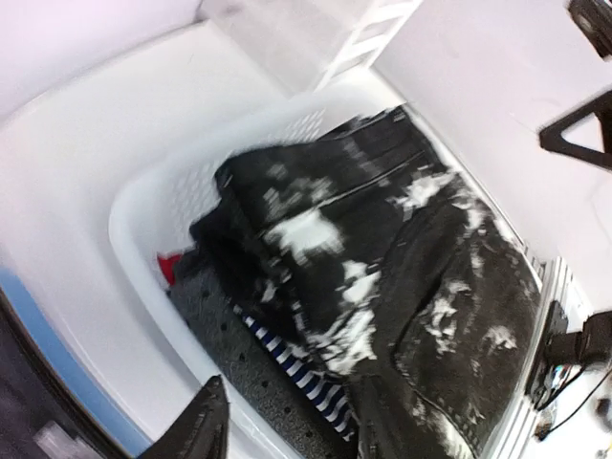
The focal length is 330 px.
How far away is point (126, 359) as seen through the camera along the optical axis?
241 millimetres

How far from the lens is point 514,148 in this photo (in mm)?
444

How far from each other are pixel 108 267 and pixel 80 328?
2.46 inches

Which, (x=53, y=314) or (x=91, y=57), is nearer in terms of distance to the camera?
(x=53, y=314)

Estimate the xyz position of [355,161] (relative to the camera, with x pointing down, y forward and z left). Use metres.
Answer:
(-0.040, 0.204, -0.038)

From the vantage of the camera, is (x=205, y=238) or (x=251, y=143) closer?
(x=205, y=238)

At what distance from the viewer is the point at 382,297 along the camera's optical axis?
17.0cm

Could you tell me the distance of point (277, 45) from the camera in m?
0.369

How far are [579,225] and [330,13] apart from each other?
534mm

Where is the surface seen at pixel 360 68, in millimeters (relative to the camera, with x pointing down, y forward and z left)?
(-246, 470, -102)

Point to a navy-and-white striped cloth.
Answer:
[296, 368]

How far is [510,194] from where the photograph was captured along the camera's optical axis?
495 millimetres

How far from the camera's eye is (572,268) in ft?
1.597

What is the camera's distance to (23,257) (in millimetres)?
231

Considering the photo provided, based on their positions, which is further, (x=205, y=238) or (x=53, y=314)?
(x=53, y=314)

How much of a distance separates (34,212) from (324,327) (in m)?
0.292

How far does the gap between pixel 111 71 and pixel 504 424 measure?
2.349ft

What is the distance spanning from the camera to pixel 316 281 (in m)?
0.158
